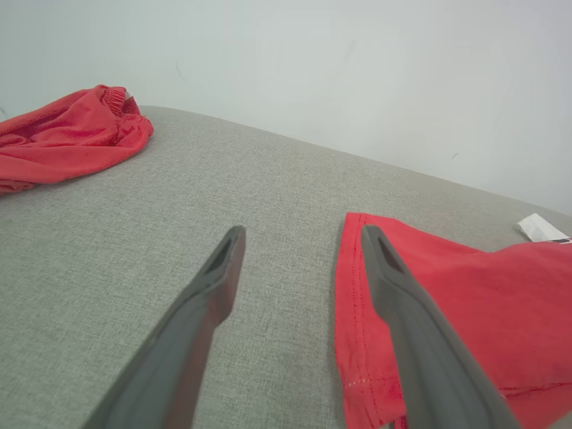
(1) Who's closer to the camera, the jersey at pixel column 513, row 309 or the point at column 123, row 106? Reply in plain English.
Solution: Pretty sure it's the jersey at pixel column 513, row 309.
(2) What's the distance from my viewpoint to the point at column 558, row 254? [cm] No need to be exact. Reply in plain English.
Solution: Approximately 22cm.
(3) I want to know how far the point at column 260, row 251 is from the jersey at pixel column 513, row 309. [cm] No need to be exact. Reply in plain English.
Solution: The distance is about 19cm.
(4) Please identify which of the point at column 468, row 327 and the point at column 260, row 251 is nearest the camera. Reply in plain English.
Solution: The point at column 468, row 327 is nearer.
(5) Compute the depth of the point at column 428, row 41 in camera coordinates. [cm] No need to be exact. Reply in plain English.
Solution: Close to 50cm.
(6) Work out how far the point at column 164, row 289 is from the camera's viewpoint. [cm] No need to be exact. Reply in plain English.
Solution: 19cm from the camera.
